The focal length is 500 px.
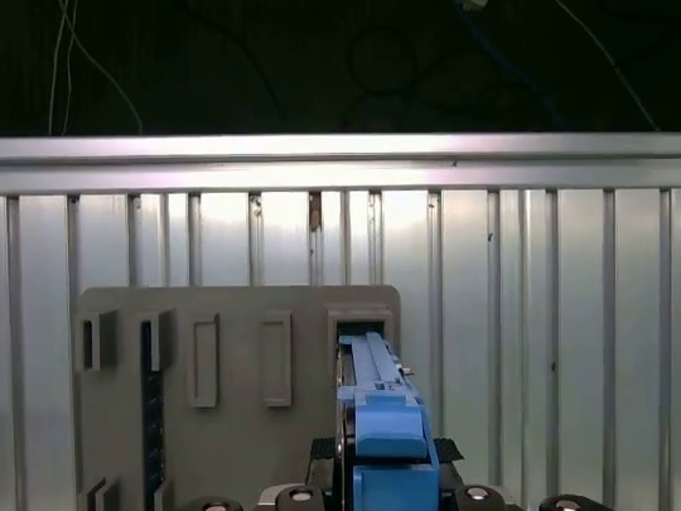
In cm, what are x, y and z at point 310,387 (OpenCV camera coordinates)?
(-1.9, 8.6, 32.5)

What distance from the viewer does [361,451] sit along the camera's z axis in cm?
12.2

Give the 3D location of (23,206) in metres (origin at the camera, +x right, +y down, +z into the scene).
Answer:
(-0.210, -0.033, 0.333)

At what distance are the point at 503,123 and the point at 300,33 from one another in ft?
1.701

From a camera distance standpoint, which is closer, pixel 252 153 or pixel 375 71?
pixel 252 153

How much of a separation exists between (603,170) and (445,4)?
3.253ft

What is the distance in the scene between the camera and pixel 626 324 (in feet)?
1.109

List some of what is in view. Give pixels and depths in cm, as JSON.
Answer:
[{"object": "disk", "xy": [382, 427], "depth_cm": 12.4}, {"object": "fixture", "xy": [236, 467], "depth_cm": 32.5}]

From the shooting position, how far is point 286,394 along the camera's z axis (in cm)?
31.5

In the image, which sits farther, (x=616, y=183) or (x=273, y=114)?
(x=273, y=114)

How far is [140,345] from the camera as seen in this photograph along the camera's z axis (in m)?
0.300

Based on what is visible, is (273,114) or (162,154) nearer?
(162,154)

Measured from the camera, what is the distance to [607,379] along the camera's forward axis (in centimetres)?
33.8

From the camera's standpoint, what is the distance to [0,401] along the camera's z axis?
0.332 metres

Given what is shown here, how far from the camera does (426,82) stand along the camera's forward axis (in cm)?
117.6

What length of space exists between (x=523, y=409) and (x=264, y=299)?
19.2 cm

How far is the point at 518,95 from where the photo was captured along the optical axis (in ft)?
3.877

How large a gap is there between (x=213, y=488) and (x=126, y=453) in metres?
0.062
